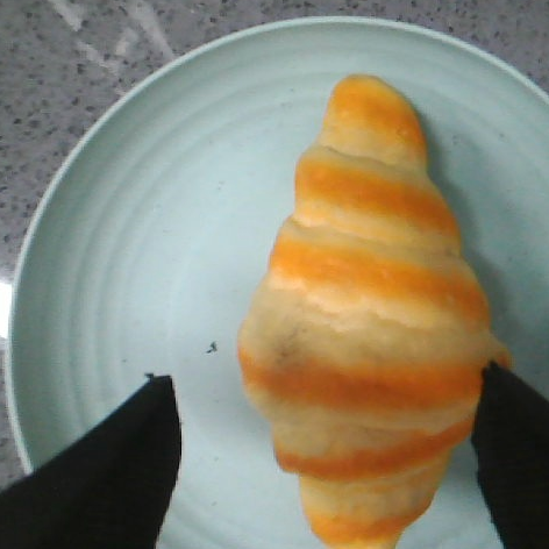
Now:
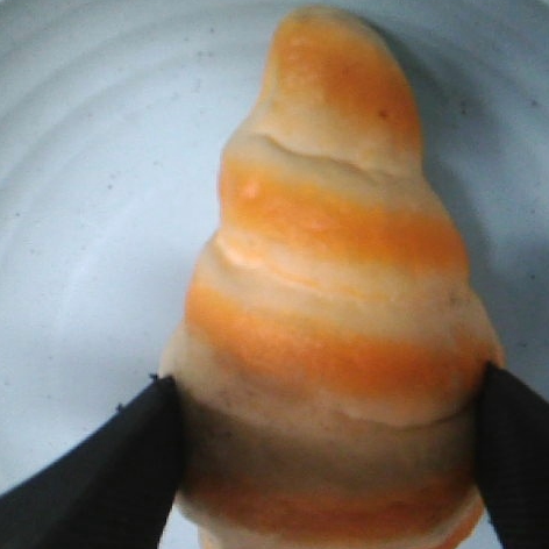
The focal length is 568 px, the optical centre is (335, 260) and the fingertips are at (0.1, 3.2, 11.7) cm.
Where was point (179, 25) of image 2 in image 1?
[272, 86]
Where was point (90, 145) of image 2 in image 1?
[209, 162]
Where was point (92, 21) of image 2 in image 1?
[222, 82]
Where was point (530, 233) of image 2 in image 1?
[510, 237]
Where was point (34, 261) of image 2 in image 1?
[164, 237]
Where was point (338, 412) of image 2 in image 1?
[372, 311]
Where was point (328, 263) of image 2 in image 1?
[367, 217]
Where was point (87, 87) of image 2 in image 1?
[212, 124]
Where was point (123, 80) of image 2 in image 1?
[235, 120]
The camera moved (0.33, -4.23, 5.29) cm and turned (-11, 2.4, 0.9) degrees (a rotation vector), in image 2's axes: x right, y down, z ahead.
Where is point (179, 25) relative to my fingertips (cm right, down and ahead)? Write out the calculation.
Match in image 1: (272, 86)
Lens distortion: small
With the camera's turn undone = (272, 86) rotated by (11, -2.4, -0.9) degrees = (238, -43)
Shift in y = -43 − 25 = -68 px
Pixels from centre = -43 − 260 = -303 px
Depth = (focal length × move down − pixels from centre × move ahead) / shift = (568 × (-4.23) − (-303) × 5.29) / (-68) = (-2402.64 − (-1602.87)) / (-68) = -799.77 / (-68) = 11.8 cm
Right of the camera = (x − centre x) × depth / focal length = (179 − 335) × 11.8 / 568 = -3.2 cm
Down from the camera = (y − centre y) × depth / focal length = (25 − 260) × 11.8 / 568 = -4.9 cm
Offset = (right, down, depth) − fingertips = (-3.2, -4.9, 11.8) − (0.1, 3.2, 11.7) = (-3.3, -8.1, 0.1) cm
If I closed now, would that point be between the fingertips? no
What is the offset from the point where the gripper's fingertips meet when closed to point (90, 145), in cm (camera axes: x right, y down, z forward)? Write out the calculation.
Match in image 1: (209, 162)
Lens distortion: small
With the camera's turn undone = (209, 162) rotated by (11, -2.4, -0.9) degrees = (174, 45)
Shift in y = 45 − 145 = -100 px
Pixels from centre = 45 − 260 = -215 px
Depth = (focal length × move down − pixels from centre × move ahead) / shift = (568 × (-4.23) − (-215) × 5.29) / (-100) = (-2402.64 − (-1137.35)) / (-100) = -1265.29 / (-100) = 12.7 cm
Right of the camera = (x − centre x) × depth / focal length = (90 − 335) × 12.7 / 568 = -5.5 cm
Down from the camera = (y − centre y) × depth / focal length = (145 − 260) × 12.7 / 568 = -2.6 cm
Offset = (right, down, depth) − fingertips = (-5.5, -2.6, 12.7) − (0.1, 3.2, 11.7) = (-5.6, -5.8, 1.0) cm
If I closed now, would that point be between the fingertips? no
